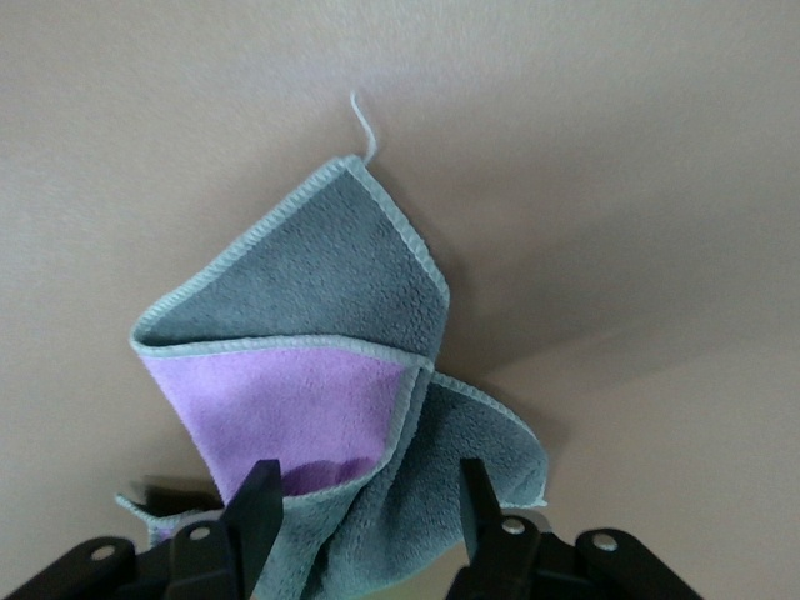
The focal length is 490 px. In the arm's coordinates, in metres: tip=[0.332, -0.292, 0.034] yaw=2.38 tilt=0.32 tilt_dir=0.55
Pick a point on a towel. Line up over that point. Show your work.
Towel: pixel (331, 375)
Going straight down, the gripper lands at: (377, 444)
Gap right in the picture ≈ -0.020 m
Gap up in the picture ≈ 0.015 m
Picture right, in the arm's axes = (cos(yaw), sin(yaw)) = (cos(2.38), sin(2.38)) = (-0.724, 0.690)
Picture up, in the arm's axes = (-sin(yaw), cos(yaw)) = (-0.690, -0.724)
Move = gap right × picture right + gap up × picture up = -0.020 × (-0.724, 0.690) + 0.015 × (-0.690, -0.724) = (0.004, -0.025) m
New position = tip + move = (0.332, -0.292) + (0.004, -0.025) = (0.336, -0.317) m
Length of the move = √(0.004² + (-0.025)²) = 0.025 m
Lined up before the move (within 0.02 m)? 0.025 ≥ 0.02, so no
